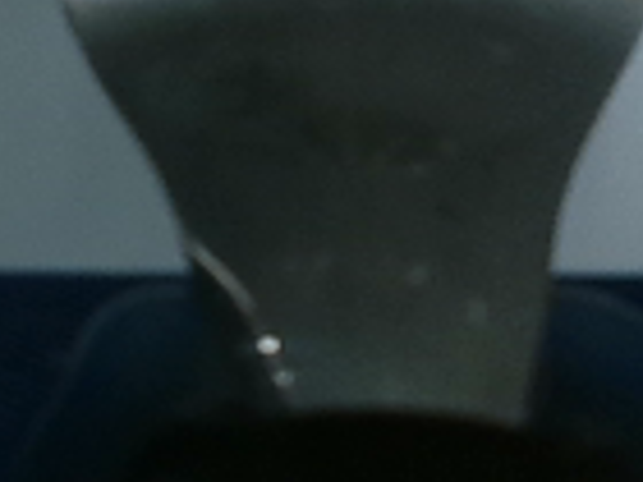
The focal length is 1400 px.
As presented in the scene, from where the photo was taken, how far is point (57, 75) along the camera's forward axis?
0.462ft

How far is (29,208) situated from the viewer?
13.7cm

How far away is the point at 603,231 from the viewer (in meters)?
0.15

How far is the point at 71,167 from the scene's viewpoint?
0.455 feet

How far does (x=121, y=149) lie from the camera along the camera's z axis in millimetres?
140

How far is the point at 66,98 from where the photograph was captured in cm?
14.0

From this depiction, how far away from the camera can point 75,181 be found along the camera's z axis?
0.14m
